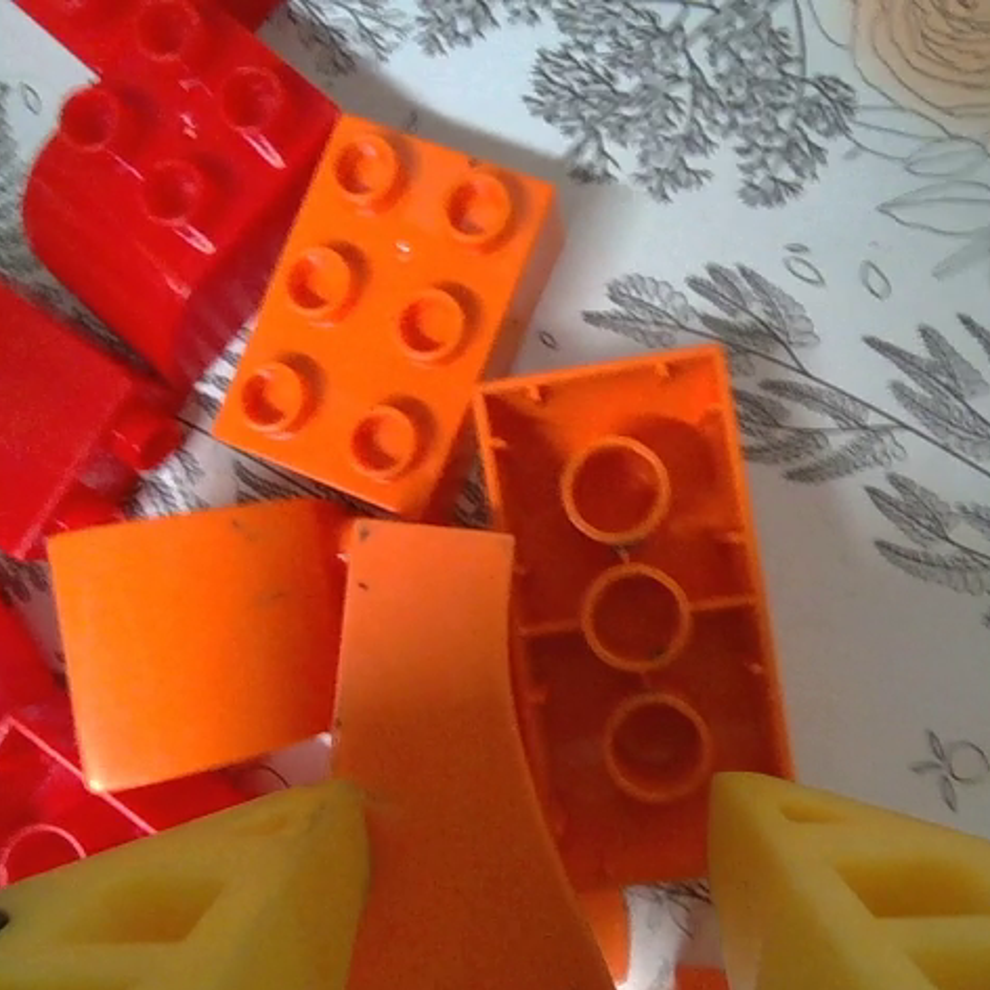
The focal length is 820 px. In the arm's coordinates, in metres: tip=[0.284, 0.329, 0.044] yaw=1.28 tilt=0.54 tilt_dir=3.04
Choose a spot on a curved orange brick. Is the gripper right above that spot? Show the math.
Curved orange brick: pixel (445, 777)
Where the gripper would land: (534, 814)
Offset right in the picture ≈ -0.009 m
Offset up in the picture ≈ 0.005 m
Picture right, in the arm's axes = (cos(yaw), sin(yaw)) = (cos(1.28), sin(1.28)) = (0.287, 0.958)
Picture up, in the arm's axes = (-sin(yaw), cos(yaw)) = (-0.958, 0.287)
Move = offset right × picture right + offset up × picture up = -0.009 × (0.287, 0.958) + 0.005 × (-0.958, 0.287) = (-0.007, -0.007) m
Target = tip + move = (0.284, 0.329) + (-0.007, -0.007) = (0.277, 0.322) m
Length of the move = √((-0.007)² + (-0.007)²) = 0.010 m
Lined up (within 0.02 m)? 0.010 < 0.02, so yes
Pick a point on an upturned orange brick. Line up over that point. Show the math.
Upturned orange brick: pixel (634, 598)
Where the gripper would land: (534, 814)
Offset right in the picture ≈ 0.013 m
Offset up in the picture ≈ 0.024 m
Picture right, in the arm's axes = (cos(yaw), sin(yaw)) = (cos(1.28), sin(1.28)) = (0.287, 0.958)
Picture up, in the arm's axes = (-sin(yaw), cos(yaw)) = (-0.958, 0.287)
Move = offset right × picture right + offset up × picture up = 0.013 × (0.287, 0.958) + 0.024 × (-0.958, 0.287) = (-0.019, 0.019) m
Target = tip + move = (0.284, 0.329) + (-0.019, 0.019) = (0.265, 0.348) m
Length of the move = √((-0.019)² + 0.019²) = 0.027 m
Already lined up (within 0.02 m)? 0.027 ≥ 0.02, so no
